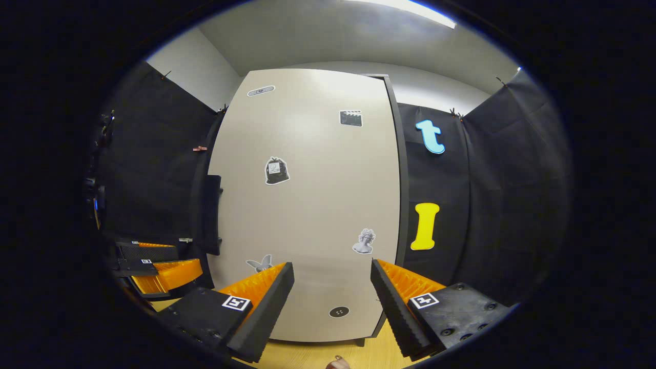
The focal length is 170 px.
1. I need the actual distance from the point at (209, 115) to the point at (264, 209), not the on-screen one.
125.4 cm
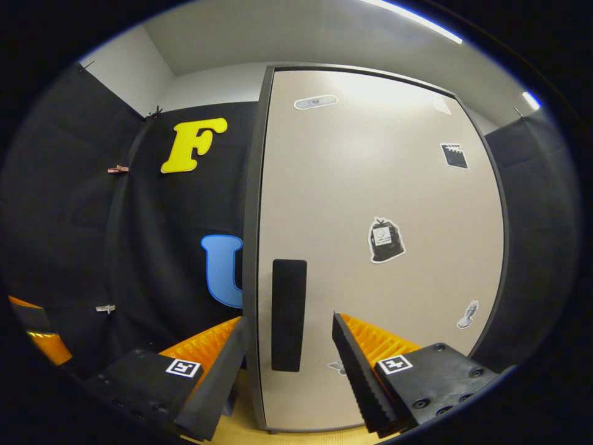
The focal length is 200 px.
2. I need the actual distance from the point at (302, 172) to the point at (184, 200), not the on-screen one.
59.6 cm
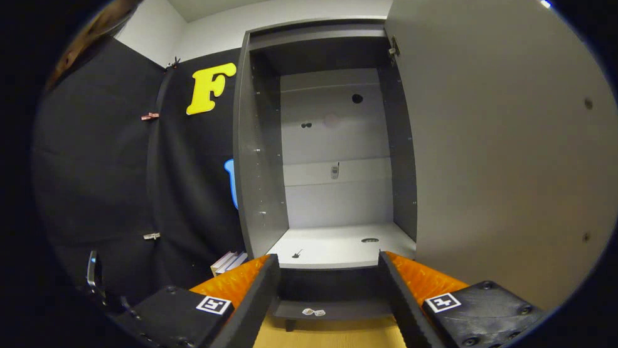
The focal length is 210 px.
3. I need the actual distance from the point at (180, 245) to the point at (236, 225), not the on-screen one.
36.7 cm
